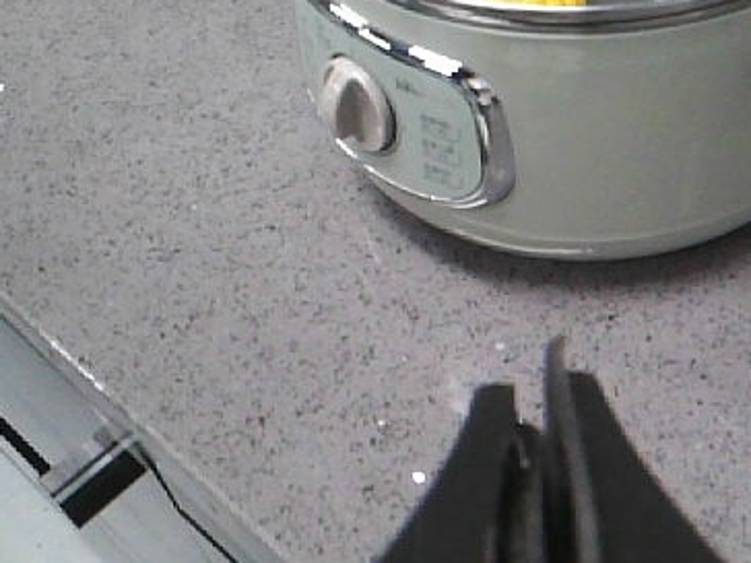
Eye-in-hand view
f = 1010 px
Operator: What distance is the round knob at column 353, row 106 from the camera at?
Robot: Along the camera's viewing axis, the round knob at column 353, row 106 is 38.4 cm out.
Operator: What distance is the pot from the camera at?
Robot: Along the camera's viewing axis, the pot is 36.1 cm out.
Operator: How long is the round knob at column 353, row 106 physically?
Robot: Lengthwise, the round knob at column 353, row 106 comes in at around 3.9 cm.
